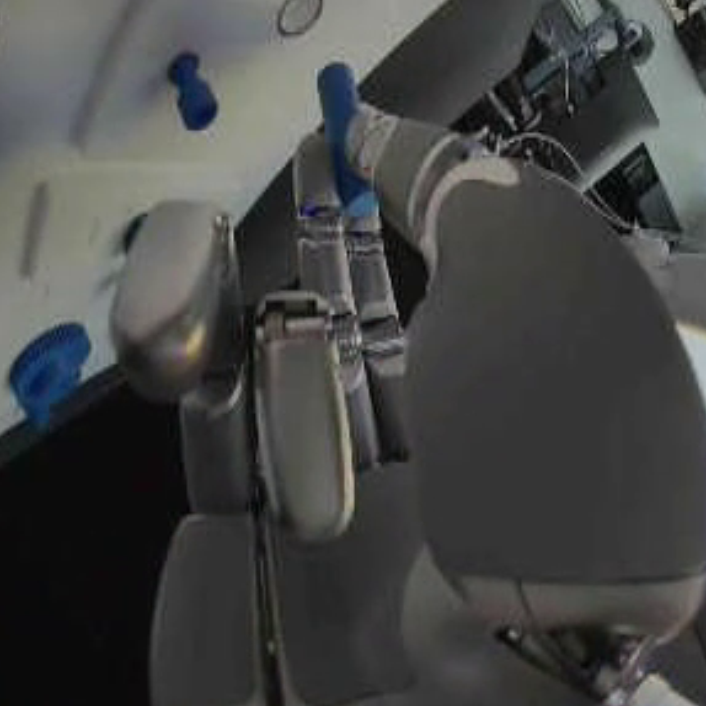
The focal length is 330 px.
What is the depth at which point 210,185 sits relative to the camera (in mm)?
186

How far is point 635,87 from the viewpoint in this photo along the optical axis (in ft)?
2.457

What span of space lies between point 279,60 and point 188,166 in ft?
0.211

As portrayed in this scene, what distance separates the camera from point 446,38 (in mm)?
215

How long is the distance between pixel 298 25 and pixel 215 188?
4.11 inches

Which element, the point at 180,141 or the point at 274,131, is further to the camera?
the point at 274,131

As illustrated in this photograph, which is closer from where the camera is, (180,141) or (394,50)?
(180,141)

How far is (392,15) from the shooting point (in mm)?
149

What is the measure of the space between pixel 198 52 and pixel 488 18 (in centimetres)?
27.2

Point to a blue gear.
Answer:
(50,372)

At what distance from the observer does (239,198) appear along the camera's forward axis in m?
0.234

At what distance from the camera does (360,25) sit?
0.141 metres

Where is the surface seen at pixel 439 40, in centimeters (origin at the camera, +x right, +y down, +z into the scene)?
(6.1, -20.2, 21.2)

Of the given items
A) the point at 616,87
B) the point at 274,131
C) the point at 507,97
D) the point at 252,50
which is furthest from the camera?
the point at 616,87

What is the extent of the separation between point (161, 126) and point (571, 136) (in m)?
1.415

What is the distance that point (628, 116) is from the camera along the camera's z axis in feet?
2.670

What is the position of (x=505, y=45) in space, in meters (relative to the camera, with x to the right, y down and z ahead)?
(0.184, -0.314, 0.314)

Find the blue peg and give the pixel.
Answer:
[343, 134]

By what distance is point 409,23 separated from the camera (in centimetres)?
16.6
